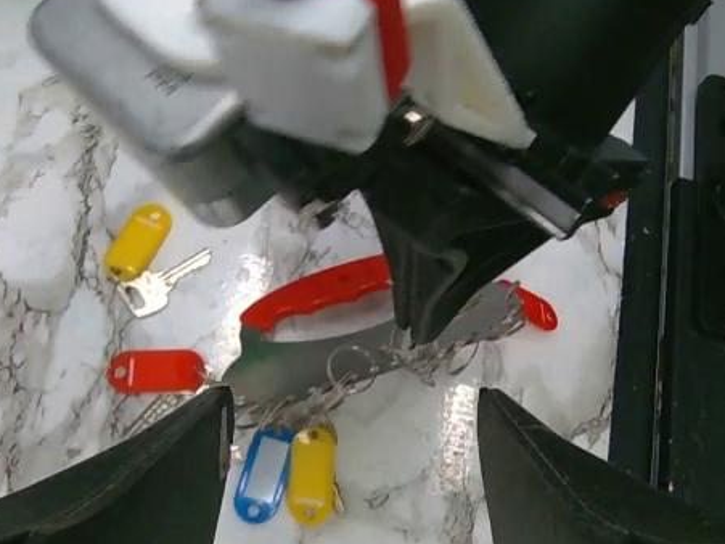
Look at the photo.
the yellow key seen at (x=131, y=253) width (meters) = 0.023
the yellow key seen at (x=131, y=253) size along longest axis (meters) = 0.048
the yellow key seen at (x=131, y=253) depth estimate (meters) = 0.333
